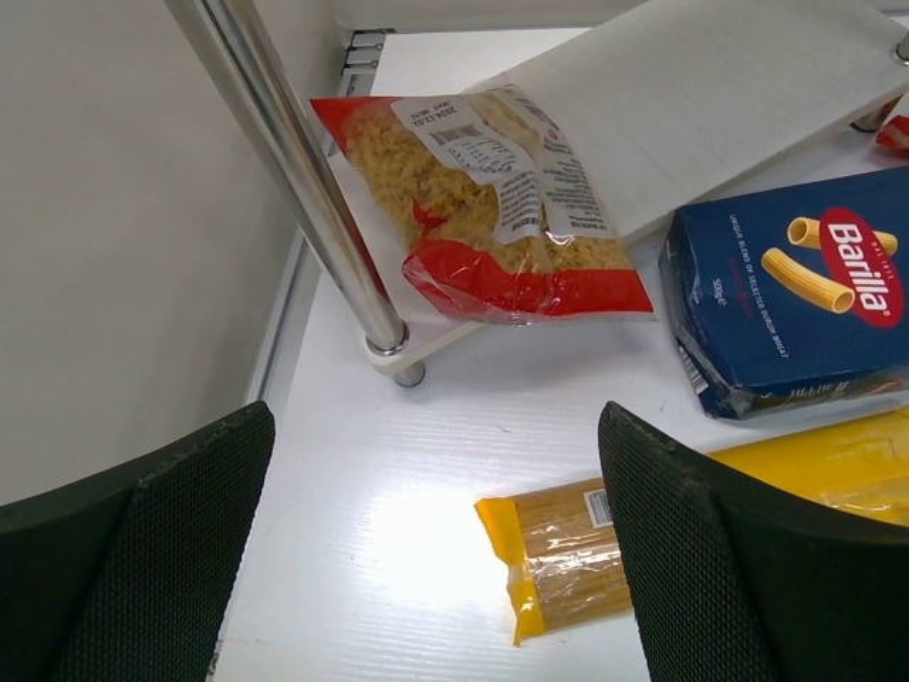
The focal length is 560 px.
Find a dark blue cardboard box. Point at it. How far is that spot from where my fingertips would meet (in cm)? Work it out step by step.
Where the fingertips would meet: pixel (431, 408), depth ~ 14.9 cm
Dark blue cardboard box: pixel (787, 304), depth ~ 35.6 cm
Forward = object depth - fingertip depth = 35.6 - 14.9 = 20.7 cm
Right of the fingertips ~ 22.0 cm
Down from the fingertips ~ -4.3 cm
Distance = sqrt(forward**2 + right**2 + down**2) = sqrt(20.7**2 + 22.0**2 + (-4.3)**2) = 30.5 cm
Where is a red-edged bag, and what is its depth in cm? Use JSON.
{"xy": [480, 183], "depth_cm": 33.8}
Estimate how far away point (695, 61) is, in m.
0.45
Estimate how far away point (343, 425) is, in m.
0.43
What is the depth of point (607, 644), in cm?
34.5
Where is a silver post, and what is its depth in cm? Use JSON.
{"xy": [225, 31], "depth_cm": 17.3}
